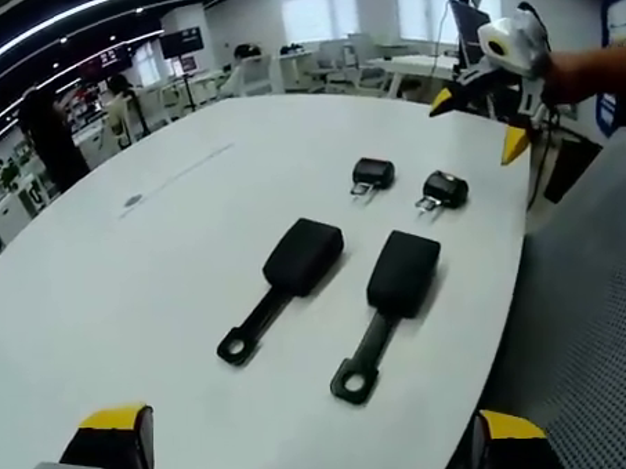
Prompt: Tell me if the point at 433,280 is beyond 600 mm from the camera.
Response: no

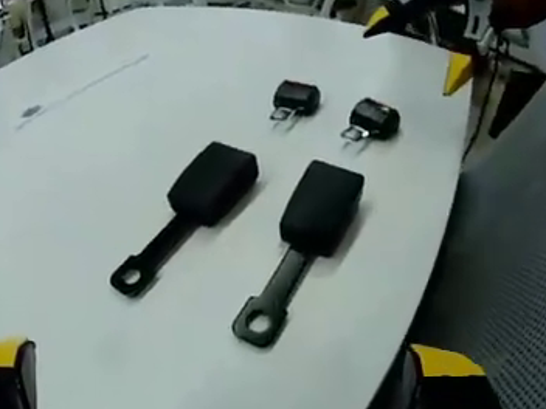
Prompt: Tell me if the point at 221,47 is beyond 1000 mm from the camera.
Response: no

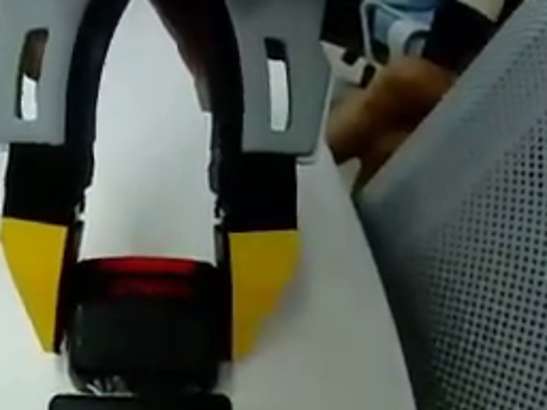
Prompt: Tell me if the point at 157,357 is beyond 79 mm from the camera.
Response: yes

